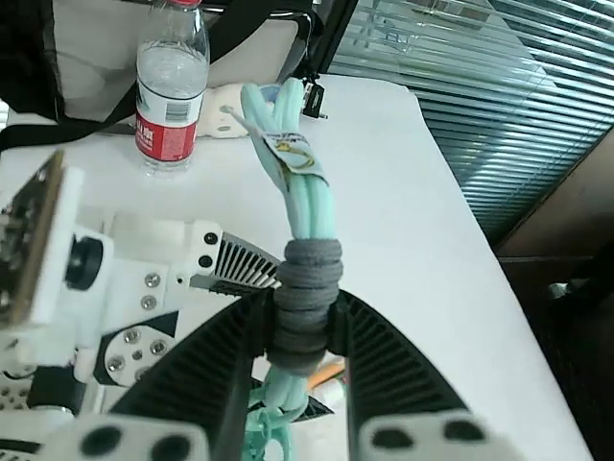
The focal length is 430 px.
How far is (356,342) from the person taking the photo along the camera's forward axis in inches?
4.34

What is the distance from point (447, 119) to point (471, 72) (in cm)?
11.5

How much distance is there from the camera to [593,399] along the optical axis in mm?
687

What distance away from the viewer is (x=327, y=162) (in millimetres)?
601

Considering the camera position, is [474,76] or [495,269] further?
[474,76]

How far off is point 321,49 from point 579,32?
0.537m

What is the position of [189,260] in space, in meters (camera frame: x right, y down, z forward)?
(-0.051, 0.012, 0.174)

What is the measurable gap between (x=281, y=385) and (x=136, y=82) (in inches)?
14.95

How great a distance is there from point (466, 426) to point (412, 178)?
59.3 centimetres

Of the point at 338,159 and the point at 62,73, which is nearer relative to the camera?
the point at 62,73

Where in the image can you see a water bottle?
(173,85)

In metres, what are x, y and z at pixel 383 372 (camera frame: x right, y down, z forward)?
(0.015, 0.032, 0.098)

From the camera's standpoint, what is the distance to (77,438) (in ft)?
0.239

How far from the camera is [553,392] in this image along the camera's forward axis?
1.733 feet

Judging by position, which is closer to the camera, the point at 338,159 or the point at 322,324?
the point at 322,324

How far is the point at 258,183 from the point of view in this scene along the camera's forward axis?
534mm

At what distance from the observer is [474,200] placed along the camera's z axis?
4.113ft

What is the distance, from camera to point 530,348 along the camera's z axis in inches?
21.70
